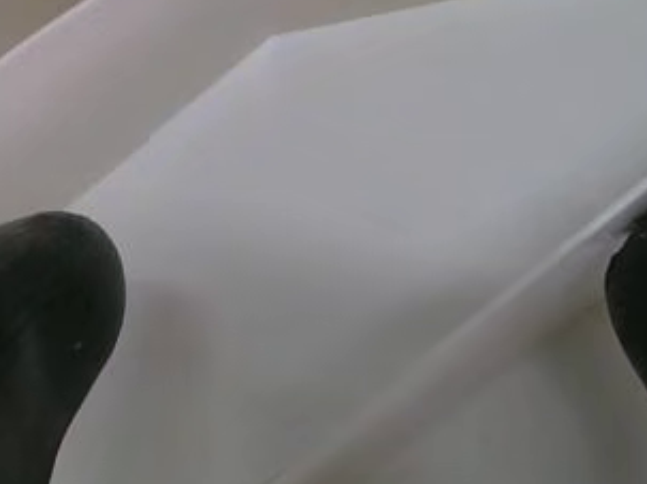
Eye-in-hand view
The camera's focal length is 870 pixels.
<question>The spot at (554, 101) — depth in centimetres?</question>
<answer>11.7cm</answer>
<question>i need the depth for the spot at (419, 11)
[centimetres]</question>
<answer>12.8cm</answer>
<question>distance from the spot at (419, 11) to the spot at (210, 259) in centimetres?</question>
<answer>4.8cm</answer>
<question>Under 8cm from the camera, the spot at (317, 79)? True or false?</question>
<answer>False</answer>
